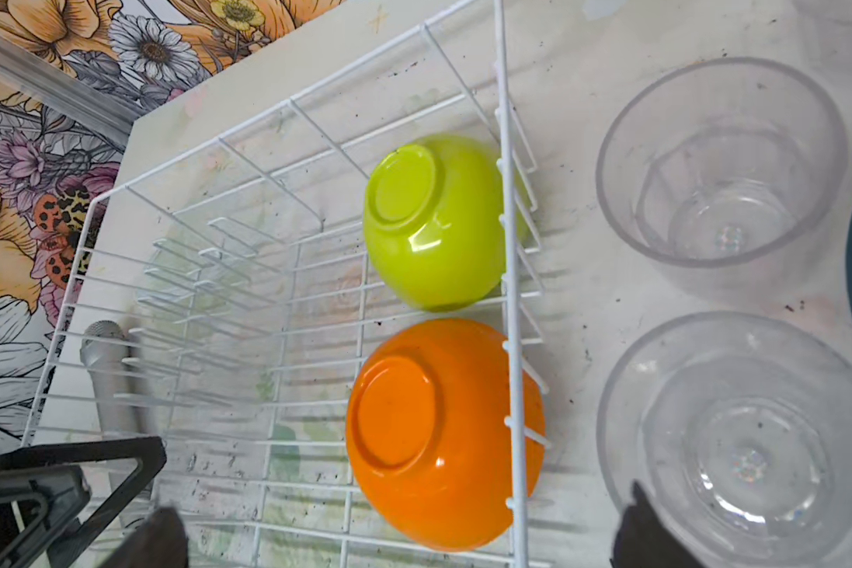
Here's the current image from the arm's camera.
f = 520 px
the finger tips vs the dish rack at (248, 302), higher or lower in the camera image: lower
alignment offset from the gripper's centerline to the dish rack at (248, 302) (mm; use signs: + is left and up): (+136, -189)
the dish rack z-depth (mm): 499
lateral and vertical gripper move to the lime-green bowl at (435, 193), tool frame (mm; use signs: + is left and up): (-25, -23)
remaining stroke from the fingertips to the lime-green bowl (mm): 209
